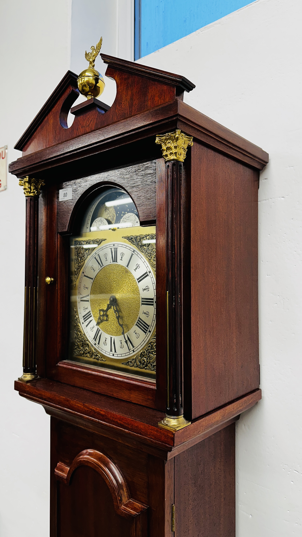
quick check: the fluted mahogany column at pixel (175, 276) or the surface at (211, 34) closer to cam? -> The fluted mahogany column at pixel (175, 276).
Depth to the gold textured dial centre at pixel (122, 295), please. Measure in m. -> Roughly 0.988 m.
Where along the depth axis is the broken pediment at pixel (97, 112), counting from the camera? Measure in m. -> Roughly 0.999 m.
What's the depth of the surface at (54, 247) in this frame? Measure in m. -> Roughly 1.115 m.
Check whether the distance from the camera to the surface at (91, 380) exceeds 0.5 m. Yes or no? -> Yes.
